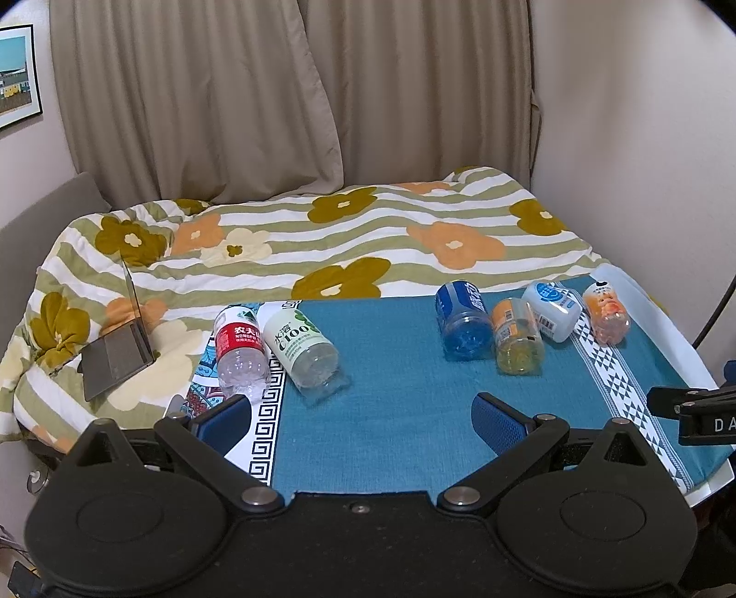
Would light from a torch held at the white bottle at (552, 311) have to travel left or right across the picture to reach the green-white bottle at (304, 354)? left
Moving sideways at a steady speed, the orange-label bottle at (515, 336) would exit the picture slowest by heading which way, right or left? left
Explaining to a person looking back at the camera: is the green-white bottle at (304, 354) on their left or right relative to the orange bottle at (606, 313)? right
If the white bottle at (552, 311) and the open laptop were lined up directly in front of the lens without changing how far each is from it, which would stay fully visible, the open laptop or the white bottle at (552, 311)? the white bottle
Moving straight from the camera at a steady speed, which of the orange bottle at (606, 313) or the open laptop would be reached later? the open laptop
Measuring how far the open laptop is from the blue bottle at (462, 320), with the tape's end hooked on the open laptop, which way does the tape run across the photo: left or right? right
